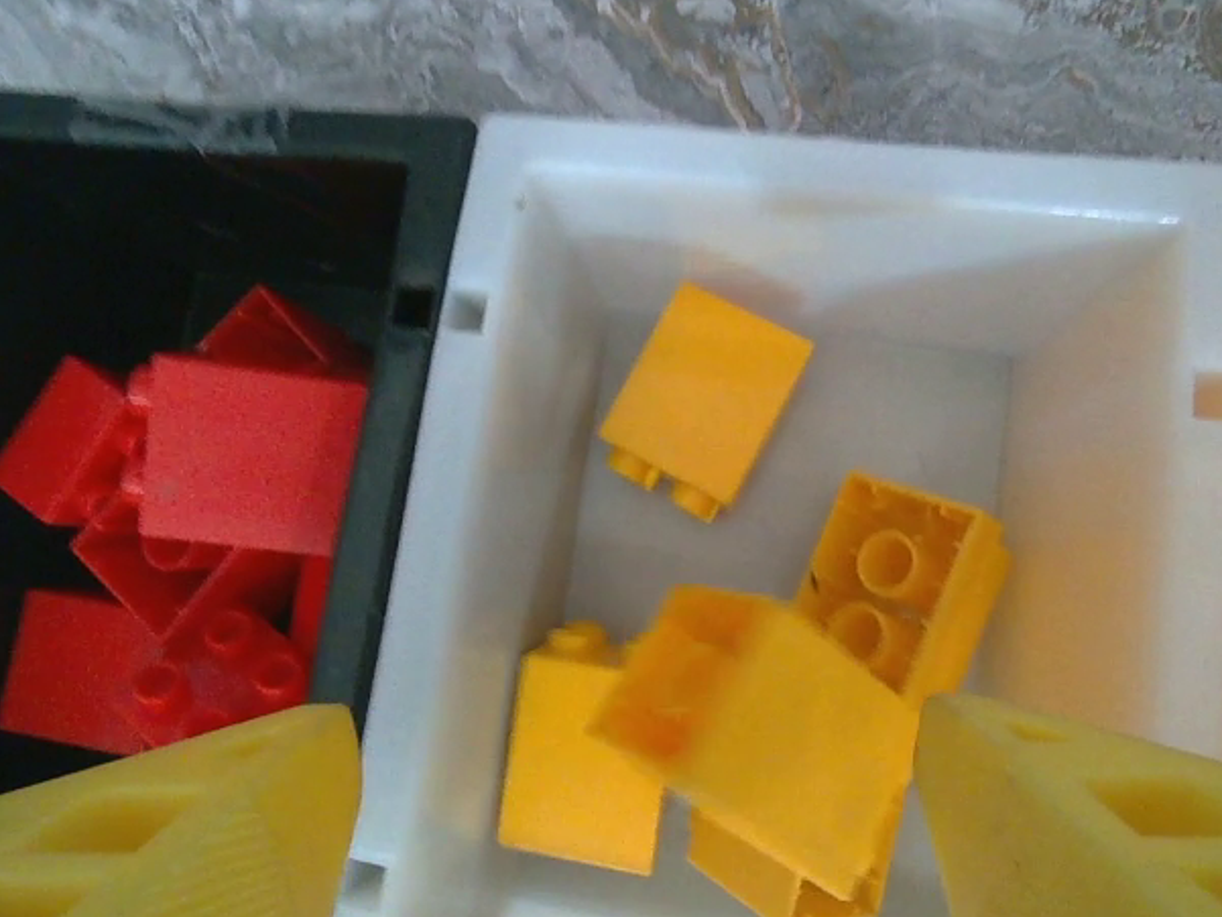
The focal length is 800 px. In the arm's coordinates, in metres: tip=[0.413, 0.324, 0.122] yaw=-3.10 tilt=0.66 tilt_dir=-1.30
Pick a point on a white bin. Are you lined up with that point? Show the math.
White bin: at (850, 163)
Spot straight below the gripper: (708, 666)
Offset right in the image ≈ 0.032 m
Offset up in the image ≈ 0.083 m
Image right, in the arm's axes = (cos(yaw), sin(yaw)) = (cos(-3.10), sin(-3.10)) = (-0.999, -0.042)
Image up, in the arm's axes = (-sin(yaw), cos(yaw)) = (0.042, -0.999)
Move = offset right * image right + offset up * image up = 0.032 * (-0.999, -0.042) + 0.083 * (0.042, -0.999) = (-0.028, -0.084) m
Target = tip + move = (0.413, 0.324) + (-0.028, -0.084) = (0.385, 0.240) m
Distance to move = sqrt((-0.028)^2 + (-0.084)^2) = 0.089 m
Lined up (within 0.02 m)? 0.089 >= 0.02, so no
